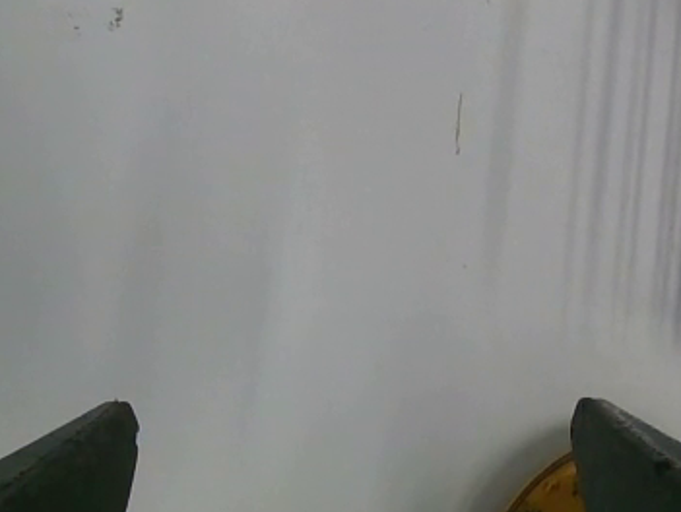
camera-to-spot at 24,14 distance:
27.3 centimetres
the spot at 416,507 camera distance:
31.5 centimetres
spatial distance the spot at 55,414 to the spot at 24,14:
13.9 centimetres
